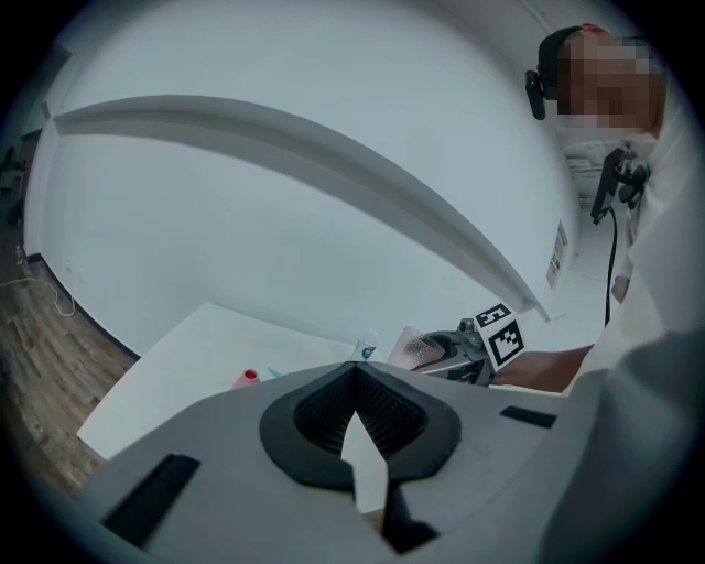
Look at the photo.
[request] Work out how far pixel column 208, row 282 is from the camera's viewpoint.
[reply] 0.558 meters
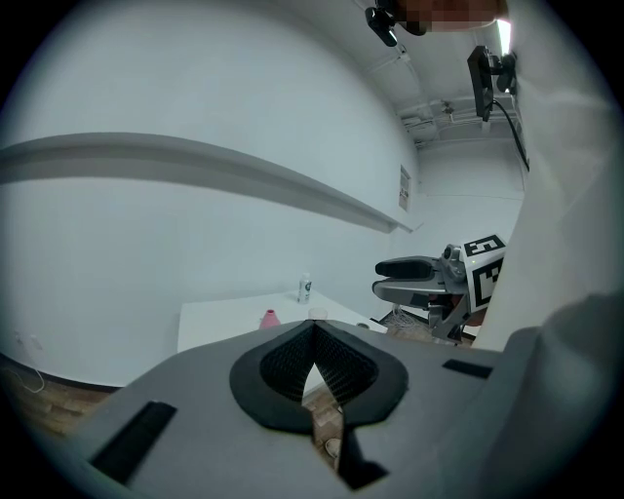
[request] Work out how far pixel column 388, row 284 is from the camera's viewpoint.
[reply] 0.191 meters
